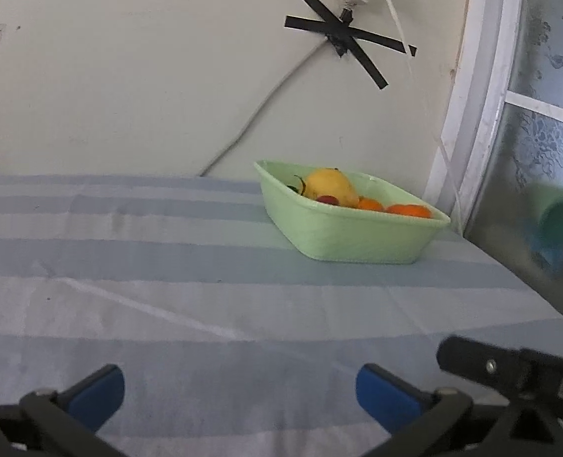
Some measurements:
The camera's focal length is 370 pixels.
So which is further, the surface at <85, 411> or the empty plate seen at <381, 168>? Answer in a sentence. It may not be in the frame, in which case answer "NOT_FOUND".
NOT_FOUND

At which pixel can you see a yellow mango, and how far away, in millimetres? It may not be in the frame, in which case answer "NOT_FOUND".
<331, 185>, 367 millimetres

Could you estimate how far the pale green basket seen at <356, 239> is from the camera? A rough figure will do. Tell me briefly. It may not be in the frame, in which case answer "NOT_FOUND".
Approximately 309 millimetres.

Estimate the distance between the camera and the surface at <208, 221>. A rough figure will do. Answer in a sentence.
The camera is 354 millimetres from the surface at <208, 221>.

